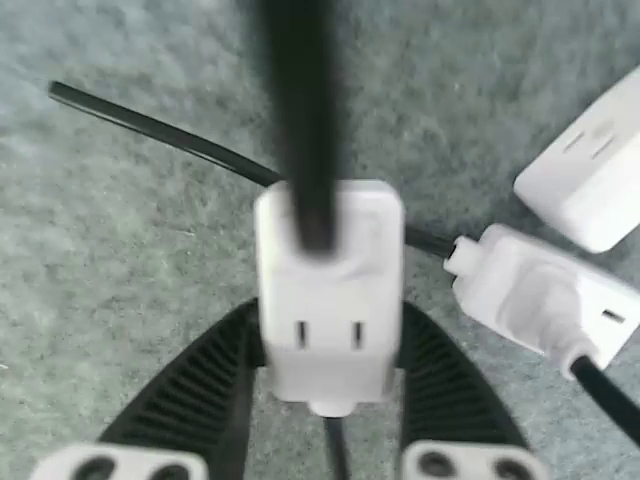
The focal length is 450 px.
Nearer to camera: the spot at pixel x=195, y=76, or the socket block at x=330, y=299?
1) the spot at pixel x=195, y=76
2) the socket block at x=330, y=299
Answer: 2)
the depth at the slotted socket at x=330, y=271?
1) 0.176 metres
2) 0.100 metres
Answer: 2)
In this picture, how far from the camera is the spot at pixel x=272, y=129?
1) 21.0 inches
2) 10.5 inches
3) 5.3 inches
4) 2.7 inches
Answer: 3)
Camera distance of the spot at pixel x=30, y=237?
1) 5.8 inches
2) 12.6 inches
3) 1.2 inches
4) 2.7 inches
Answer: 1)
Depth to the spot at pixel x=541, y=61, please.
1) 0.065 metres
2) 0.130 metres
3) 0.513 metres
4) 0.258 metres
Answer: 2)
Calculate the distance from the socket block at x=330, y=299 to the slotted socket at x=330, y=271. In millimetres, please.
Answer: 7 millimetres.
